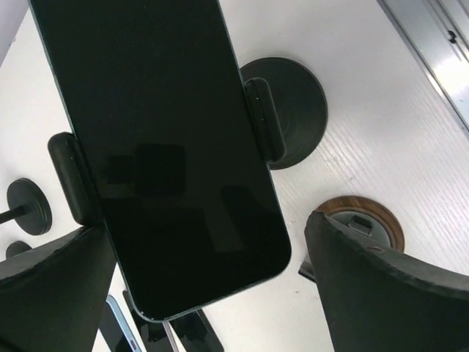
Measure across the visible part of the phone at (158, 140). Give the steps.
Physical size ≈ 6.7 cm
Edges: (87, 164), (247, 111)
Apparent size = √((247 − 87)² + (164 − 111)²) = 169 px
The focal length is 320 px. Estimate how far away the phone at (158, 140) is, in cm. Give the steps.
Depth = focal length × physical size / apparent size = 320 × 6.7 / 169 = 12.7 cm
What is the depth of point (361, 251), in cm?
9.3
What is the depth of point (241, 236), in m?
0.132
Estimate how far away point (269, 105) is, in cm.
13.3
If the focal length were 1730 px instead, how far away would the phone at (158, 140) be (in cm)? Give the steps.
Depth = focal length × physical size / apparent size = 1730 × 6.7 / 169 = 68.6 cm
